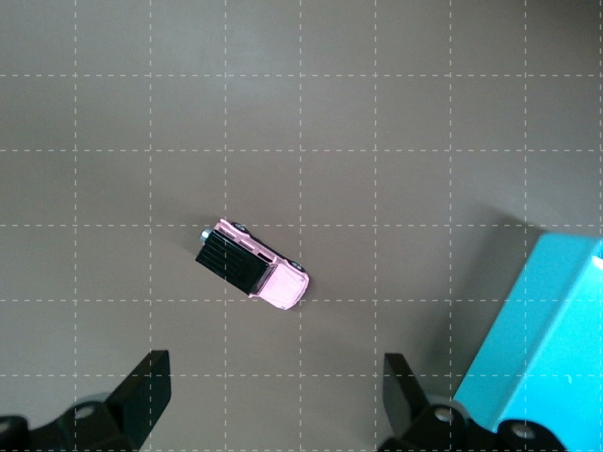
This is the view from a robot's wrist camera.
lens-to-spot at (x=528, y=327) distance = 0.359 m.
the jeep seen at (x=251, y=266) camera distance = 0.391 m.
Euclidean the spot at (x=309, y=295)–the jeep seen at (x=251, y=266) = 0.091 m.
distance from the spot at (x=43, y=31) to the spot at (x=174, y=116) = 0.181 m.
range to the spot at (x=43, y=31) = 0.420 m.
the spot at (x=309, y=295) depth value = 0.442 m.
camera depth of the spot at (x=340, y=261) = 0.433 m.
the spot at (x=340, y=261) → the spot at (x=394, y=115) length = 0.178 m.
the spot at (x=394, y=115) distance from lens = 0.403 m.
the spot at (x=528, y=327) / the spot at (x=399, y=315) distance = 0.133 m.
